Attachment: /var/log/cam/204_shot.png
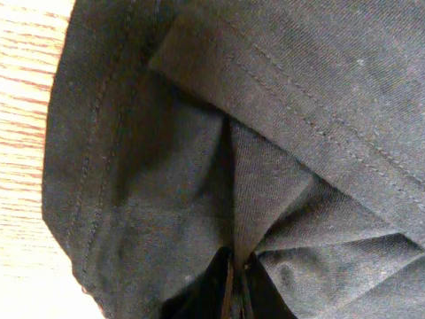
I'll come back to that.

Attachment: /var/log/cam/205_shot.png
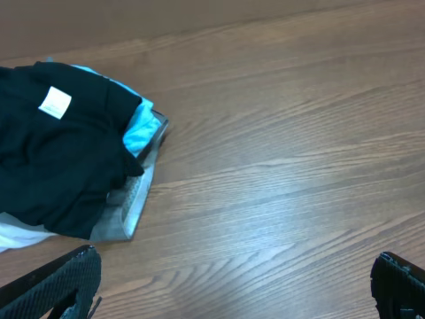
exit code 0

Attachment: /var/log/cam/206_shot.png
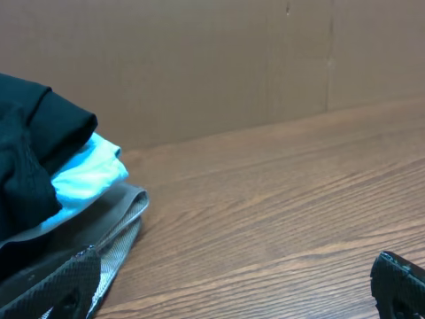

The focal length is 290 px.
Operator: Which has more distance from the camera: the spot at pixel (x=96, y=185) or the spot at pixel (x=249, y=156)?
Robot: the spot at pixel (x=249, y=156)
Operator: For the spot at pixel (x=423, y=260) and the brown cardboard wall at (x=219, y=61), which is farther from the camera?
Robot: the brown cardboard wall at (x=219, y=61)
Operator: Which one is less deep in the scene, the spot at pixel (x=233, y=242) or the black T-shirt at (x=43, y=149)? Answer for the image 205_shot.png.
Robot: the black T-shirt at (x=43, y=149)
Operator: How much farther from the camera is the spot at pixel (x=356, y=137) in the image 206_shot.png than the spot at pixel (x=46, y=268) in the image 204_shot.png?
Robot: 15.7 in
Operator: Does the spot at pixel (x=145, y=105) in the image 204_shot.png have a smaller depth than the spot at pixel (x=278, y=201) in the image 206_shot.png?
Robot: yes
